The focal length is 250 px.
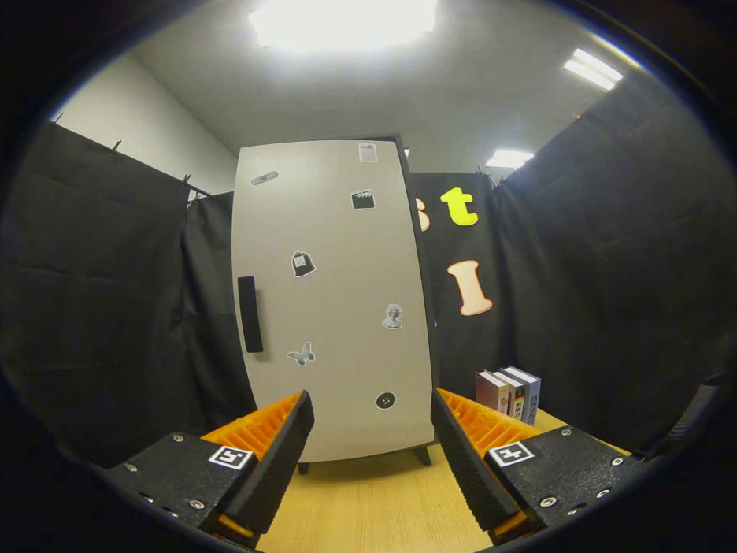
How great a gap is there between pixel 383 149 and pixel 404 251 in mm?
222

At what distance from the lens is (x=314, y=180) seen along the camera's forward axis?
1.212 ft

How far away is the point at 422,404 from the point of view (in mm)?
346

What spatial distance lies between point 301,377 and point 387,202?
33.0cm

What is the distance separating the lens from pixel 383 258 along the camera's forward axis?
1.216 feet

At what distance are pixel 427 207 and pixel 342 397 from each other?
859 millimetres

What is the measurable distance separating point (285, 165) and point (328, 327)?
301mm

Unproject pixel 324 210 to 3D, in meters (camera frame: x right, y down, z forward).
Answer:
(-0.066, -0.113, 0.365)

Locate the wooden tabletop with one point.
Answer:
(377, 504)

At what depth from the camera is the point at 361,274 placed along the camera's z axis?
362 mm

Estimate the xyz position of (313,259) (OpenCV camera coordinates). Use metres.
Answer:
(-0.077, -0.027, 0.353)

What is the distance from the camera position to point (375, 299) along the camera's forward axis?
36.0 centimetres

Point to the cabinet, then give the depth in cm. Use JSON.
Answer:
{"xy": [332, 298], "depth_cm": 35.0}

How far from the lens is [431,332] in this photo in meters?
0.368

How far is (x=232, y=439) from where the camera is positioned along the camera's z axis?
0.241 ft

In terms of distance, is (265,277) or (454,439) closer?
(454,439)

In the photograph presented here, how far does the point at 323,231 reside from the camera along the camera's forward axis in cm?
36.0

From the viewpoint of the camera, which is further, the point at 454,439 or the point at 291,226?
the point at 291,226
